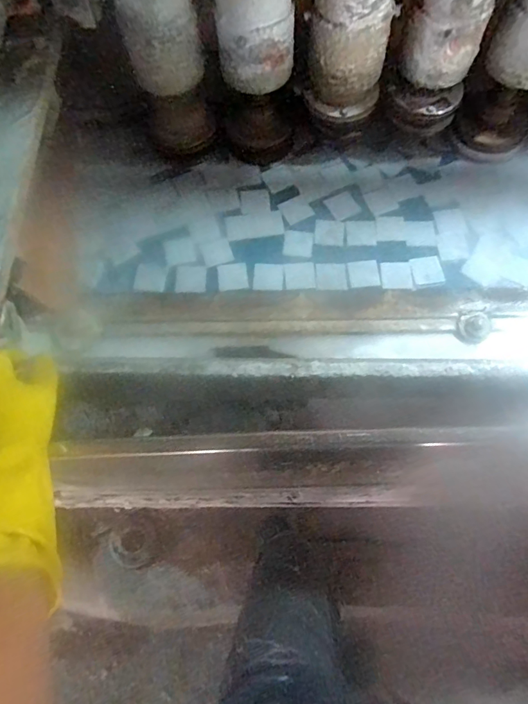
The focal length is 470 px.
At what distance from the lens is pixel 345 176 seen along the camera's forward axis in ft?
2.60

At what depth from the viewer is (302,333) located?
0.71 metres

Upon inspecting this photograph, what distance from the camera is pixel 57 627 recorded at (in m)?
1.02

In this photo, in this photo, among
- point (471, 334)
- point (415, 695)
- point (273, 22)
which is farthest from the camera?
point (415, 695)

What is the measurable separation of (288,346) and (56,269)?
384 mm

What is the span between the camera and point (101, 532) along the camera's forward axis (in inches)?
41.47

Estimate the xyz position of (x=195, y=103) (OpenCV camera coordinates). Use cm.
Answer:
(-10.9, -39.8, 74.9)

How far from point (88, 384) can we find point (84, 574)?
68.9cm

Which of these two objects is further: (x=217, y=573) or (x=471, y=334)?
(x=217, y=573)

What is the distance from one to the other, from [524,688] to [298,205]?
3.660ft

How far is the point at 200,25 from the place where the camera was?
63.5 centimetres

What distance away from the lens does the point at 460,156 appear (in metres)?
0.79

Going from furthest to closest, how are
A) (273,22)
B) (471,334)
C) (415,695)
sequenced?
(415,695) > (471,334) > (273,22)

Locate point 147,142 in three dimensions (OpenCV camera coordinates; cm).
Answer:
(-19.3, -34.8, 77.7)

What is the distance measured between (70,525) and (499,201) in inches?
42.21

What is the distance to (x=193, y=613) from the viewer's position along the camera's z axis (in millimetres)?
1029

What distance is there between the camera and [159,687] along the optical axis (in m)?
1.04

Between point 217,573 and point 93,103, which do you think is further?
point 217,573

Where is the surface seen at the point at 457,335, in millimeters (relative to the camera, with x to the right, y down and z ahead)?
(289, -24, 696)

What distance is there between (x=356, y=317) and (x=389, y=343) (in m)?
0.06

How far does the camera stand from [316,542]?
1141 mm

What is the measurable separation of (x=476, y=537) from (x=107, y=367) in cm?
96.2

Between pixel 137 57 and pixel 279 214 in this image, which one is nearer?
pixel 137 57
